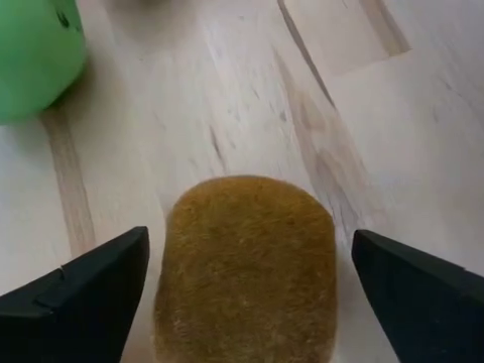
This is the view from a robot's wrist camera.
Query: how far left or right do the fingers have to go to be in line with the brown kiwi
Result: 0.4 cm to the left.
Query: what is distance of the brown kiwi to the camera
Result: 8.6 cm.
